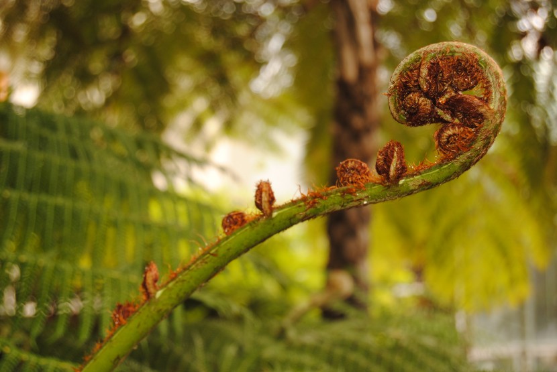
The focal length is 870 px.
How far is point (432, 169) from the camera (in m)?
0.42
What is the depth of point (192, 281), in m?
0.43
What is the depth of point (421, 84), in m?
0.44
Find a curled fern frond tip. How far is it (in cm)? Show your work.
Position in the image: (451, 98)
Opposite edges: (411, 53), (492, 142)
Size in pixels = sqrt((492 - 411)^2 + (142 - 53)^2) = 120 px
Actual size ≈ 6.0 cm
Depth = focal length * actual size / size in pixels = 870 * 6.0 / 120 = 43.5 cm
